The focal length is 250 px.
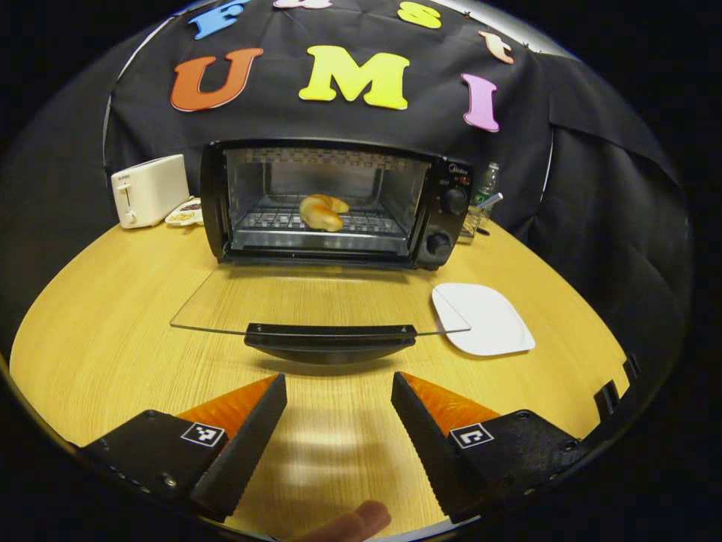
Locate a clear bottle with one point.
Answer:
(486,184)

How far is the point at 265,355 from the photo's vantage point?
195mm

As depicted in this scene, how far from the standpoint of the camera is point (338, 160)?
0.235m

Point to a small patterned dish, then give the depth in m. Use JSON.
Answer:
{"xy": [185, 214], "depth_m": 0.387}

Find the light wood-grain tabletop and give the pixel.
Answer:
[107, 331]

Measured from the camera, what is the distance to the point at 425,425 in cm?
8.4

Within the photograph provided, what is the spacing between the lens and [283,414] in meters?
0.150

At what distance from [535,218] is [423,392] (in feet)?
3.555

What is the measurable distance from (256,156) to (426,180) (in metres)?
0.197

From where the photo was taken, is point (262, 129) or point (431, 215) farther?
point (262, 129)

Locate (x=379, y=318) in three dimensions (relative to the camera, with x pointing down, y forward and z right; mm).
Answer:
(60, 261, 21)

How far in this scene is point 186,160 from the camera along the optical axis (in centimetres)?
52.3

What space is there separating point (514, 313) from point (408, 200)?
233 millimetres

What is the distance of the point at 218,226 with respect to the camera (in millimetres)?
257

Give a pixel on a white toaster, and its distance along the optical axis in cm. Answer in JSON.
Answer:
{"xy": [150, 190], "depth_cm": 31.8}

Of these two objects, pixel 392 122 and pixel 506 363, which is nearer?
pixel 506 363

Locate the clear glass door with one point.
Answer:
(317,301)

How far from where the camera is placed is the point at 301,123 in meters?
0.559

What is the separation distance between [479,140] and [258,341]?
917mm

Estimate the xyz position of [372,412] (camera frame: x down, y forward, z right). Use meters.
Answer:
(0.130, 0.163, 0.012)

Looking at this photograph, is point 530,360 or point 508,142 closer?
point 530,360

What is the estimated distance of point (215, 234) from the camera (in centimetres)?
26.2

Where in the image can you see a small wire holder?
[471,220]
